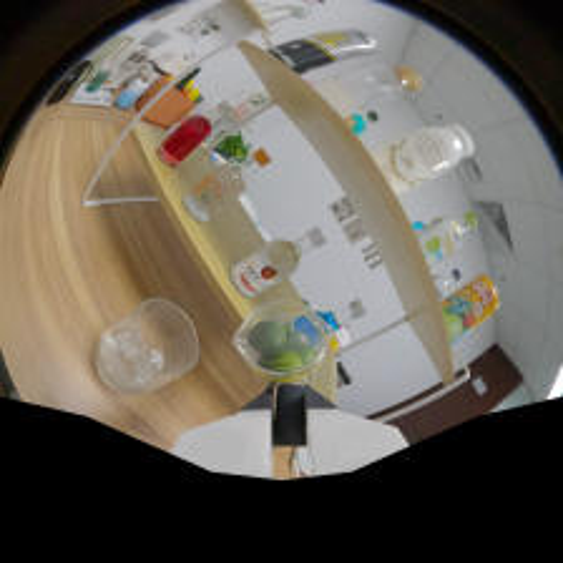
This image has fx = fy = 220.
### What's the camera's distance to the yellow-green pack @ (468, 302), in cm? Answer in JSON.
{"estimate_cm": 17.3}

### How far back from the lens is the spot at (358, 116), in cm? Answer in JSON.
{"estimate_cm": 23.0}

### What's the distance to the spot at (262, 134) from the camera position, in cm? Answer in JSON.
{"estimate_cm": 171.2}

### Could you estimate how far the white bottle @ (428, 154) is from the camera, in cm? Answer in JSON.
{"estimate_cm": 13.8}

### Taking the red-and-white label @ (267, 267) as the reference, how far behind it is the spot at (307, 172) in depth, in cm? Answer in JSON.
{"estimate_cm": 159.2}

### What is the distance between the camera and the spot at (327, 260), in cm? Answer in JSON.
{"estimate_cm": 200.3}

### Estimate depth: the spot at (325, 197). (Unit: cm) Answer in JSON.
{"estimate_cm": 183.3}

